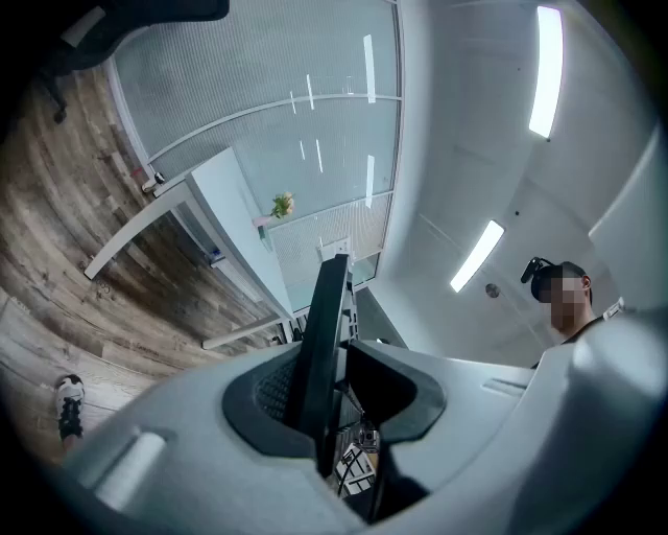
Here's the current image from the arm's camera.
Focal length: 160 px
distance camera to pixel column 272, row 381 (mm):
62
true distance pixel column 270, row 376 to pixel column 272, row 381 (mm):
4
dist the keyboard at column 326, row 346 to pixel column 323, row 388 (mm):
22
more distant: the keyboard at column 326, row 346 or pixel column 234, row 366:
keyboard at column 326, row 346
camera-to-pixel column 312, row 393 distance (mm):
65
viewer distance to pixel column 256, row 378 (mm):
56
